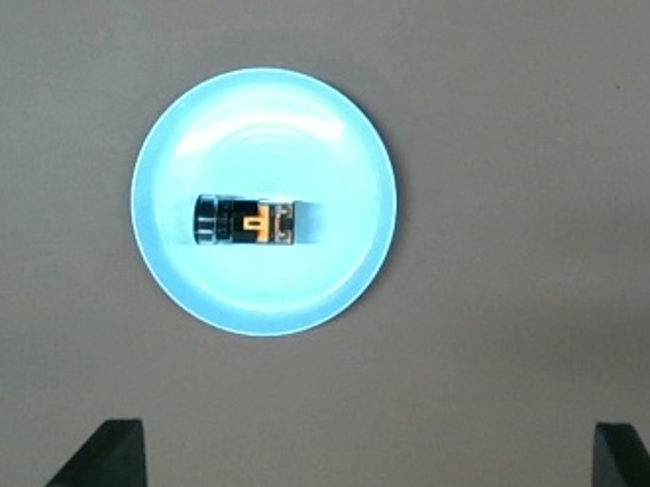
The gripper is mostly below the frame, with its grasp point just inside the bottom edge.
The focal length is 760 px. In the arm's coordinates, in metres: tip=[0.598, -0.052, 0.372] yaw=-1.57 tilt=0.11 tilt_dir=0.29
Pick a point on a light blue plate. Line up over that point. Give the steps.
Light blue plate: at (264, 130)
Where the gripper would land: (420, 273)
Offset right in the picture ≈ -0.108 m
Offset up in the picture ≈ 0.104 m
Picture right, in the arm's axes = (cos(yaw), sin(yaw)) = (cos(-1.57), sin(-1.57)) = (0.001, -1.000)
Picture up, in the arm's axes = (-sin(yaw), cos(yaw)) = (1.000, 0.001)
Move = offset right * picture right + offset up * picture up = -0.108 * (0.001, -1.000) + 0.104 * (1.000, 0.001) = (0.104, 0.108) m
Goal = tip + move = (0.598, -0.052) + (0.104, 0.108) = (0.702, 0.056) m
Length of the move = sqrt(0.104^2 + 0.108^2) = 0.150 m
Lined up before the move (within 0.02 m)? 0.150 >= 0.02, so no
